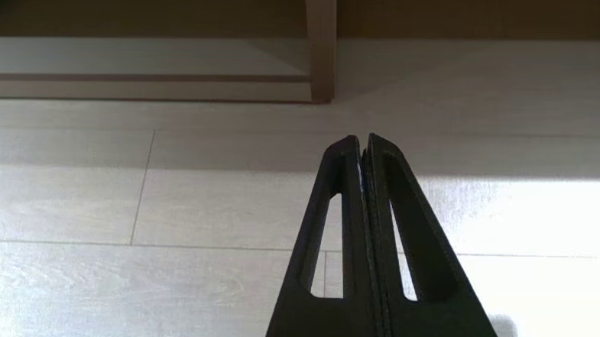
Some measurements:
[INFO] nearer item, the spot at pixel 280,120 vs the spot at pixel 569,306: The spot at pixel 569,306.
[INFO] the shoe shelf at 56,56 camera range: 81 cm.
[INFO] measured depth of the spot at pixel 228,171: 79 cm.
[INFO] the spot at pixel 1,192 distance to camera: 80 cm.
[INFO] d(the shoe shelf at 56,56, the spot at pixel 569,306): 85 cm.
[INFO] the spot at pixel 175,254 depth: 74 cm.
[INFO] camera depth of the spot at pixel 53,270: 74 cm.
